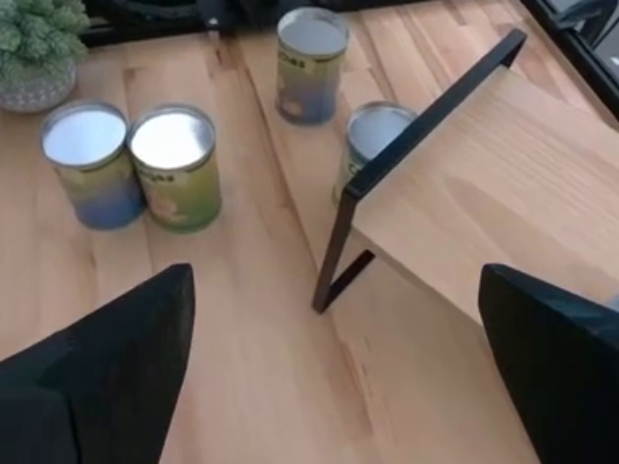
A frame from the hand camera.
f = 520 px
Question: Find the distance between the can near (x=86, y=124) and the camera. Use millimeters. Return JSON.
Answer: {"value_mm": 412}

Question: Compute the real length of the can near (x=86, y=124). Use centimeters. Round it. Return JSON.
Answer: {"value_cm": 11}

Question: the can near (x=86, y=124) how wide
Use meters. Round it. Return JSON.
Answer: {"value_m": 0.05}

